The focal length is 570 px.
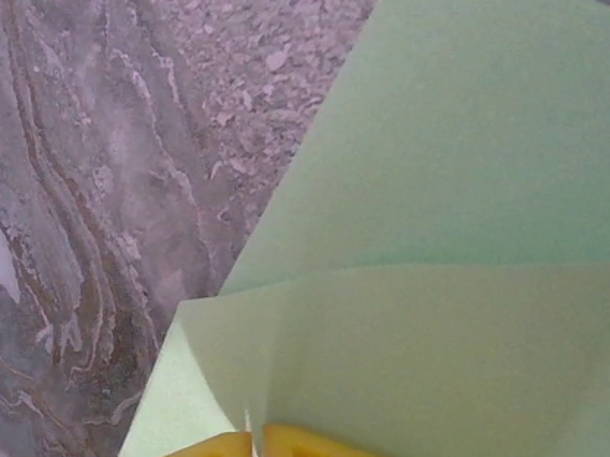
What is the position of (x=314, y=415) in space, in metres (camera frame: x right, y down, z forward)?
(0.001, 0.027, 0.084)

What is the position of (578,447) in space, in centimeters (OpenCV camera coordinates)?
(2.9, 2.3, 6.3)

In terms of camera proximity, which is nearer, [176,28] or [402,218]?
[402,218]

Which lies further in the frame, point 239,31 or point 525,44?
point 239,31

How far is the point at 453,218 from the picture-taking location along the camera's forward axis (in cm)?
6.9

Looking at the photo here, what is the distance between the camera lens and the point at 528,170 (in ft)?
0.210

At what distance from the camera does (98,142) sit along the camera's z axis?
0.114 meters

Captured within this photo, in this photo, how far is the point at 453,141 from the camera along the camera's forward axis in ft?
0.225

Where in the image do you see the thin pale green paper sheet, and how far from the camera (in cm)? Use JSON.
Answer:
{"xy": [487, 180], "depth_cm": 6.6}

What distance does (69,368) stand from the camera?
0.129m

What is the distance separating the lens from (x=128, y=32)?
0.347 feet

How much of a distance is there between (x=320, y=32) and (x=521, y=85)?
30 millimetres

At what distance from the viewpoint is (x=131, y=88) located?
0.350 ft

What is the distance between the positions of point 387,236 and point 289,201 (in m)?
0.018

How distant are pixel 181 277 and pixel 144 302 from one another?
0.013 metres

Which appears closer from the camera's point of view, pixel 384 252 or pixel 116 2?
pixel 384 252

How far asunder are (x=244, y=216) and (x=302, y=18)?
32mm

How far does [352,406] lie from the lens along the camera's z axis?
8.0 cm
